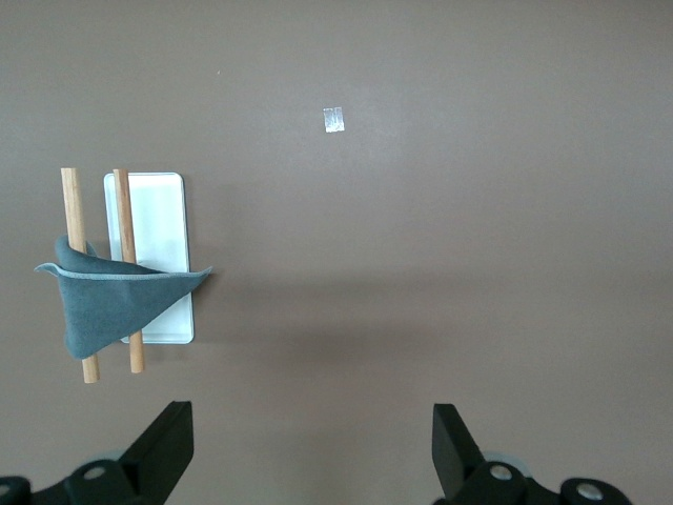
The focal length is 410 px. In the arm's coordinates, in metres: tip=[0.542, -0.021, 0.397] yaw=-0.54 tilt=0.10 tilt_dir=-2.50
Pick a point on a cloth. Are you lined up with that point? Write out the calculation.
Cloth: at (113, 299)
Spot straight below the gripper: (344, 248)
Gap right in the picture ≈ -0.253 m
Gap up in the picture ≈ -0.033 m
Picture right, in the arm's axes = (cos(yaw), sin(yaw)) = (cos(-0.54), sin(-0.54)) = (0.858, -0.514)
Picture up, in the arm's axes = (-sin(yaw), cos(yaw)) = (0.514, 0.858)
Move = gap right × picture right + gap up × picture up = -0.253 × (0.858, -0.514) + (-0.033) × (0.514, 0.858) = (-0.234, 0.102) m
Goal = tip + move = (0.542, -0.021) + (-0.234, 0.102) = (0.308, 0.081) m
Length of the move = √((-0.234)² + 0.102²) = 0.255 m
Lined up (within 0.02 m)? 0.255 ≥ 0.02, so no
